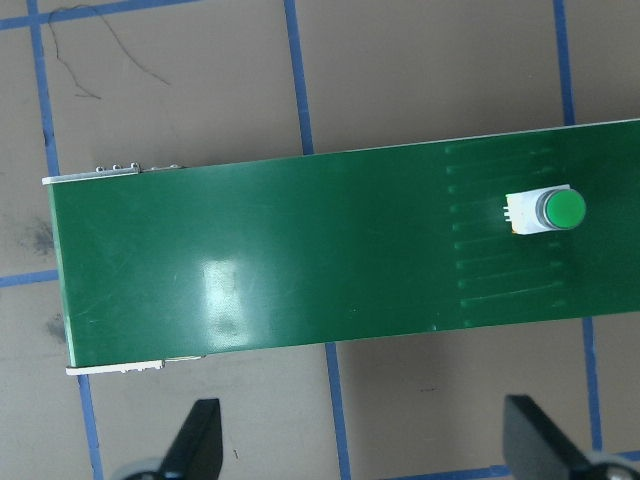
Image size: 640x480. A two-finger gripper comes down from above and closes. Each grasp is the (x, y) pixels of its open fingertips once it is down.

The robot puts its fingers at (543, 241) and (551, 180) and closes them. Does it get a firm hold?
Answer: Yes

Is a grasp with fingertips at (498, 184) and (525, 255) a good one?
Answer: No

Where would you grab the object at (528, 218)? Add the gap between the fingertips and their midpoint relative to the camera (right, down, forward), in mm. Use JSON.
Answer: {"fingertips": [[505, 191], [581, 229]], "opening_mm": 64, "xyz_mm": [163, -20, 346]}

